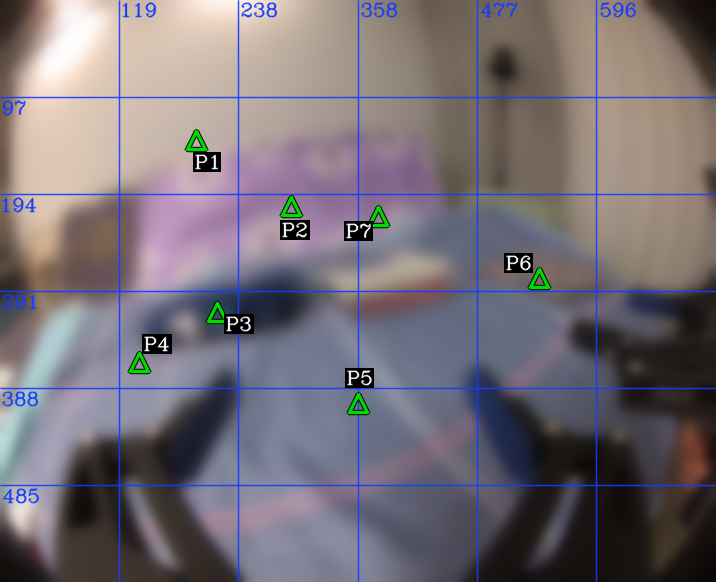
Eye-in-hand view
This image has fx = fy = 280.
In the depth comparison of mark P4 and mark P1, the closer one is mark P4.
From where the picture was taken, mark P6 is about 43.9 cm away.
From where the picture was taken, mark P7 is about 118.6 cm away.
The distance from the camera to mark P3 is 45.3 cm.
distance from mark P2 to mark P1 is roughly 59.4 cm
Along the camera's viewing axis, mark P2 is 108.3 cm out.
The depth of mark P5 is 29.7 cm.
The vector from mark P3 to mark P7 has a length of 89.2 cm.
